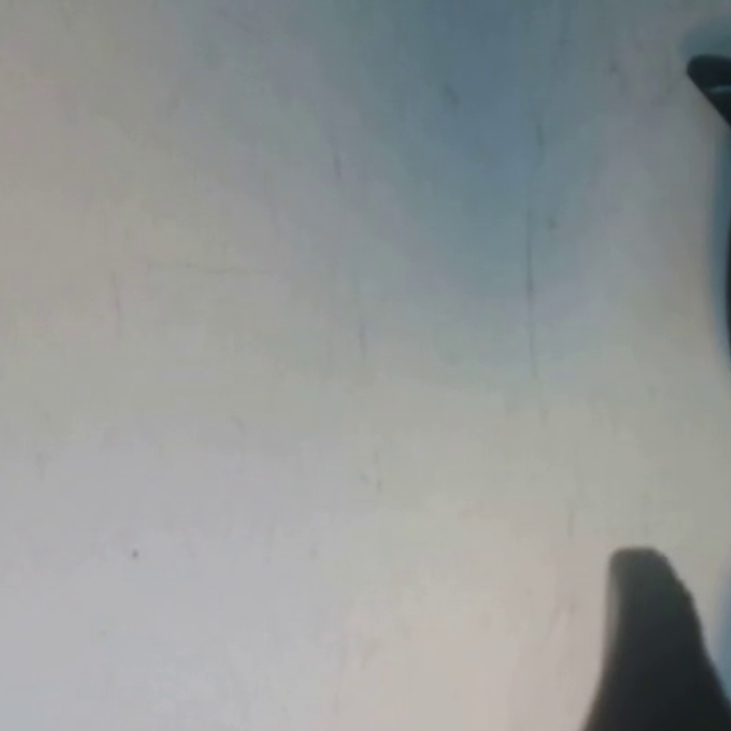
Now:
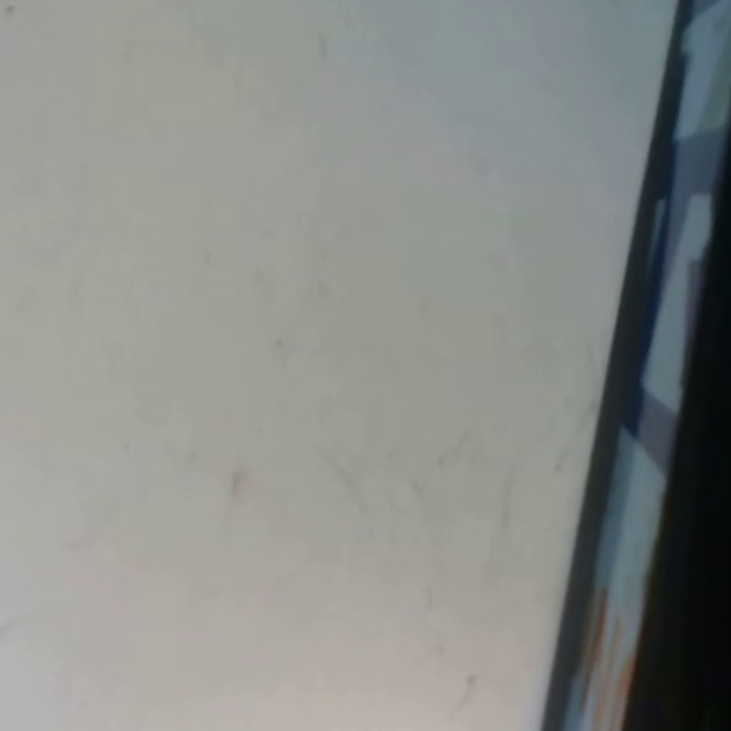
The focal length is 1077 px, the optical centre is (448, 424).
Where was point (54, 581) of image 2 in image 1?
out of view
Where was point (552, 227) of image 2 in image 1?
out of view
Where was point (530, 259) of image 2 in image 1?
out of view
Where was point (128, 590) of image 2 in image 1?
out of view
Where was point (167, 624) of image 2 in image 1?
out of view
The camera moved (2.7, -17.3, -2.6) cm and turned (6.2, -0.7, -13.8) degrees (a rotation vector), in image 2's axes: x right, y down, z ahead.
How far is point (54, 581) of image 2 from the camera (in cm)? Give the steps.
Match in image 1: out of view, so can't triangulate
Estimated depth ~ 16.1 cm
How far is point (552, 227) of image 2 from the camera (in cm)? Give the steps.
Match in image 1: out of view, so can't triangulate
Estimated depth ~ 15.4 cm
